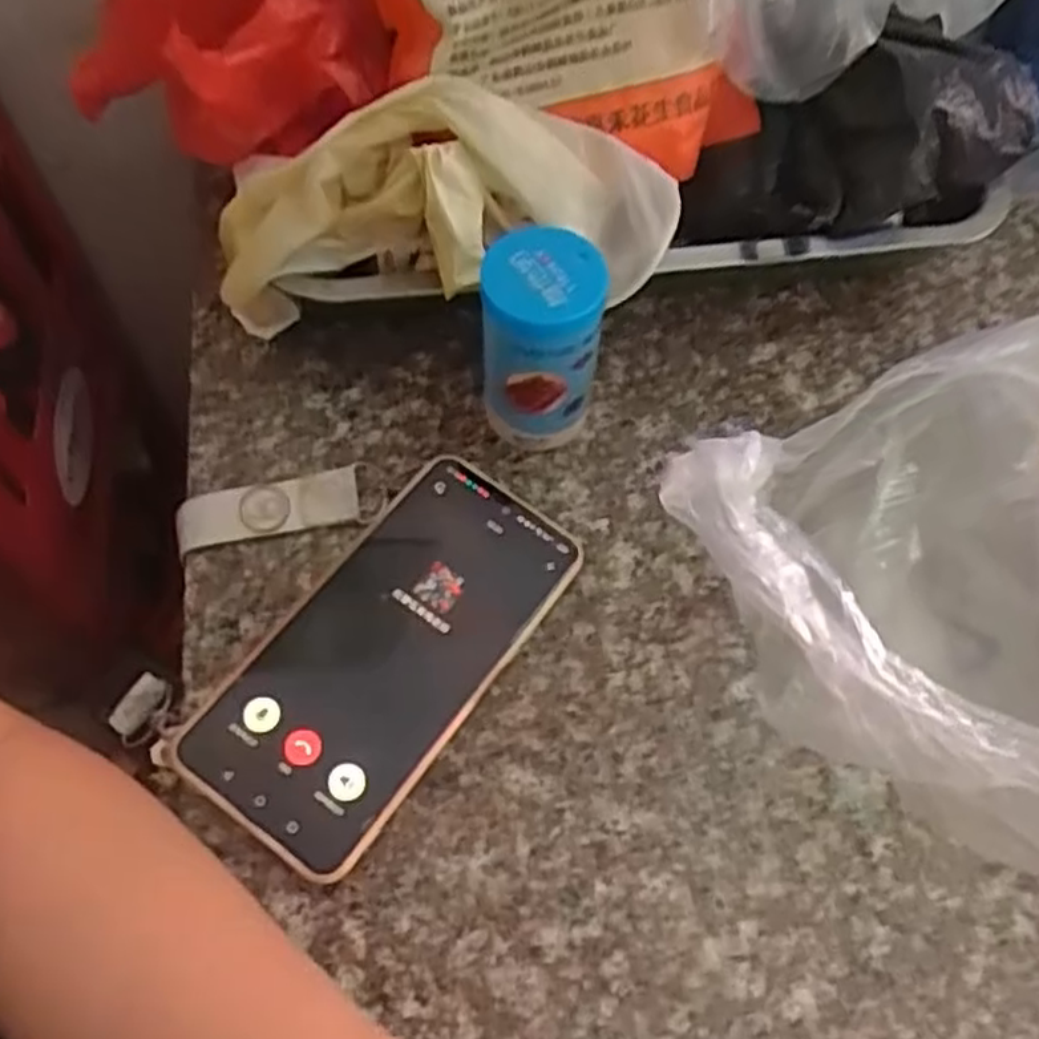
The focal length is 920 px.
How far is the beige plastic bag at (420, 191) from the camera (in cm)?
39.6
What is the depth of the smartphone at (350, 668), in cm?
35.8
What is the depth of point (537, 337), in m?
0.365
